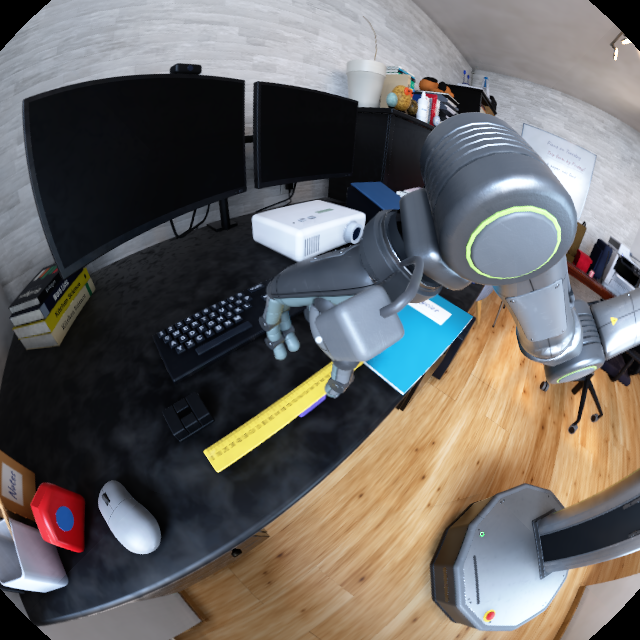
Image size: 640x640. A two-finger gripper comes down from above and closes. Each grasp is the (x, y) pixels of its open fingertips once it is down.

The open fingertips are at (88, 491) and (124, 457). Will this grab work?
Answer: No

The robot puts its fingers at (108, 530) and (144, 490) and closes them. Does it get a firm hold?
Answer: Yes

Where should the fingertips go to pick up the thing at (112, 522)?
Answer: [[112, 535], [146, 493]]

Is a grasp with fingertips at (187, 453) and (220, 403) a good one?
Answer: No

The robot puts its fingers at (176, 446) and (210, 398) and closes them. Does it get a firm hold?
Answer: Yes

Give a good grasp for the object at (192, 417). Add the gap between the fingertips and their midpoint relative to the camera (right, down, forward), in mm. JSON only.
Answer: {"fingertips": [[174, 443], [210, 400]], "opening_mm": 84, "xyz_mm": [-176, 140, 296]}

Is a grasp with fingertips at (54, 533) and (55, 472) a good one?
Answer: No

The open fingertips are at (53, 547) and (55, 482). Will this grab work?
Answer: Yes

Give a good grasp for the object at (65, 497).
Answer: [[53, 547], [57, 482]]

